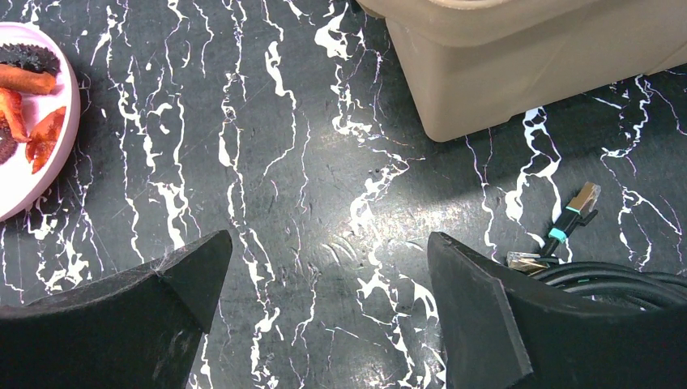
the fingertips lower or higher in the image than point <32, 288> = higher
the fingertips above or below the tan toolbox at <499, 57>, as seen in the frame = below
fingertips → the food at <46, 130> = 305 millimeters
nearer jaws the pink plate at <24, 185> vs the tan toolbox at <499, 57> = the tan toolbox
